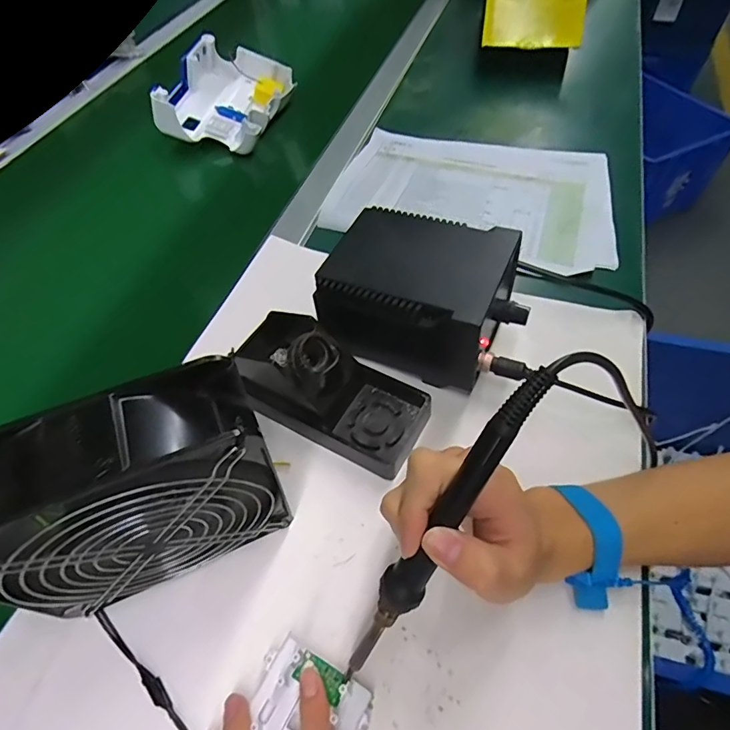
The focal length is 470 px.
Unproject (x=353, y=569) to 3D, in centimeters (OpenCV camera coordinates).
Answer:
(-0.8, 14.0, 32.4)

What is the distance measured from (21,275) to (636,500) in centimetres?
78.4

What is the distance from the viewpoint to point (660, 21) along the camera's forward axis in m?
1.530

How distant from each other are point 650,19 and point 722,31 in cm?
41.0

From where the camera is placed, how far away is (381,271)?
373mm

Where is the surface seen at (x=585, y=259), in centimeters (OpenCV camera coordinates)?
(22.3, -10.6, 48.0)

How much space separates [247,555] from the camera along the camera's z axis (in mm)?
334

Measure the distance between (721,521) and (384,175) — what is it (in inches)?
18.47

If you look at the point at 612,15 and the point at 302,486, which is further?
the point at 612,15

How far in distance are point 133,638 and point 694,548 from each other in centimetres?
35.8

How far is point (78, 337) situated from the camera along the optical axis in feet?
2.343

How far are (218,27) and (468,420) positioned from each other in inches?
40.04

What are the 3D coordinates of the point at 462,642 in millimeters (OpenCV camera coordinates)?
(60, 172, 294)

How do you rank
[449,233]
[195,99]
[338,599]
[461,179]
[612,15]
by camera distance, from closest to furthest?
[338,599] < [449,233] < [461,179] < [195,99] < [612,15]

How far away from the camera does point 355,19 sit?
1072 mm

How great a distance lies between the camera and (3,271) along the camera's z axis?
661 millimetres

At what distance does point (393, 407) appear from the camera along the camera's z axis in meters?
0.386

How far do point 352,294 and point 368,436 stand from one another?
111mm

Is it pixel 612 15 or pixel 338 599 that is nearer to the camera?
pixel 338 599

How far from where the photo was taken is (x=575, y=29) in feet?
2.218

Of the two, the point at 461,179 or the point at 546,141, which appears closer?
the point at 461,179

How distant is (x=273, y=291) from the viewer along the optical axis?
465mm

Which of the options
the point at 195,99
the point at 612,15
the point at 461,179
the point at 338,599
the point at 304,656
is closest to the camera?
the point at 304,656
